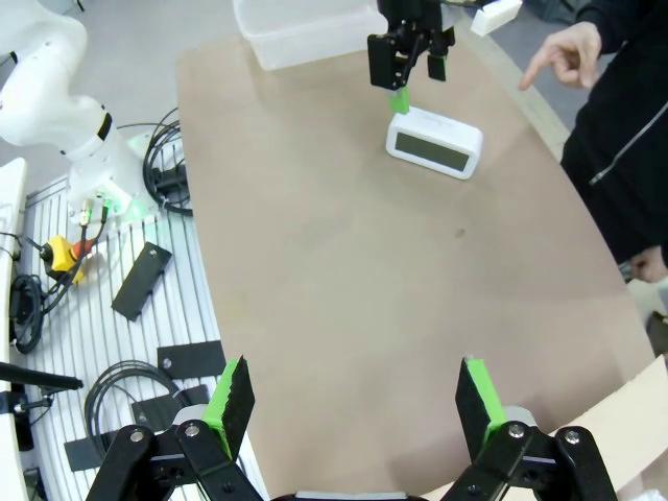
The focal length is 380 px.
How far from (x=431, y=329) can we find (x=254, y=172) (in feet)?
1.141

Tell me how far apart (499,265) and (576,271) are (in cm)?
13.2

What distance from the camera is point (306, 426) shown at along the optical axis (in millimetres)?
428

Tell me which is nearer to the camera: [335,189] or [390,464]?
[390,464]

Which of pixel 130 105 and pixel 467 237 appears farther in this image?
pixel 130 105

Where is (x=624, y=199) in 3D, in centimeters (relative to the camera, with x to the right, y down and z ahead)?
(52.1, -10.7, 53.3)

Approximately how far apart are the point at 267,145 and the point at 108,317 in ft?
1.469

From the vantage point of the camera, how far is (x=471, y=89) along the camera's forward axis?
62.2 centimetres

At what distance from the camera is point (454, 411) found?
42.7cm

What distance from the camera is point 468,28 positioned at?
6.614 feet

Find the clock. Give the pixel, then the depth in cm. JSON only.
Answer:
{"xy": [435, 147], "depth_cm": 51.1}

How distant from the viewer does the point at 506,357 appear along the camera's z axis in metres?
0.447

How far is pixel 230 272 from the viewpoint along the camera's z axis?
0.507 meters

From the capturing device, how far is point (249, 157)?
578mm

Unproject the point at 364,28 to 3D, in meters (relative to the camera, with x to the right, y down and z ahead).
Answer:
(0.056, -0.419, 0.600)

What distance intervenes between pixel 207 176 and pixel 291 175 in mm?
137

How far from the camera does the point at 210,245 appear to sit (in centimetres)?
52.4

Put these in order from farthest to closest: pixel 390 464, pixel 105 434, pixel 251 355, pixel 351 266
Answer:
pixel 105 434
pixel 351 266
pixel 251 355
pixel 390 464
